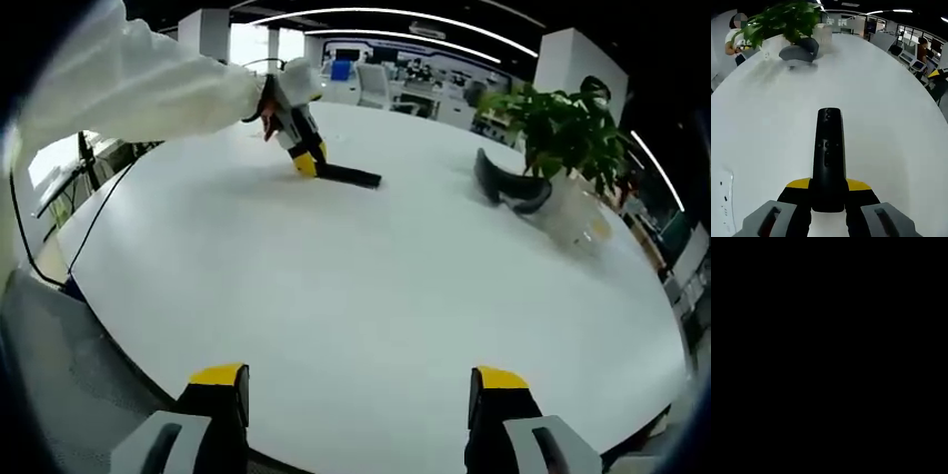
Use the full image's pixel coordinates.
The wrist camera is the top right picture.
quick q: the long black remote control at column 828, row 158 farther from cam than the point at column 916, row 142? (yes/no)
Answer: no
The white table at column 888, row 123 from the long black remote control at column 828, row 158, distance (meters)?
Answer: I get 0.134 meters.
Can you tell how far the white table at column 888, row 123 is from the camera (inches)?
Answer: Roughly 6.9 inches.
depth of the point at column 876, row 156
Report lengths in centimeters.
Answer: Its depth is about 13.9 centimeters.
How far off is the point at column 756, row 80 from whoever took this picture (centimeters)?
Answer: The point at column 756, row 80 sits about 28.8 centimeters away.
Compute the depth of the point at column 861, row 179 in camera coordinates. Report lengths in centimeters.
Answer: Roughly 12.0 centimeters.
